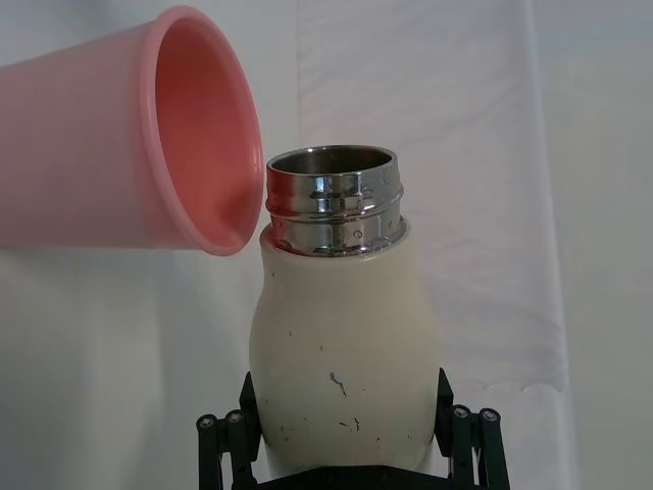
Q: So is the cup lid at (123, 152) further from the camera than 2 in, would you say?
A: Yes
Q: So is the thermos at (342, 347) further from the camera than 2 in, would you say?
A: Yes
Q: So is point (216, 28) further from the camera than 2 in, would you say?
A: Yes
Q: So is point (475, 201) further from the camera than 12 in, would you say?
A: Yes
Q: So is point (467, 147) further from the camera than 33 in, would you say?
A: No
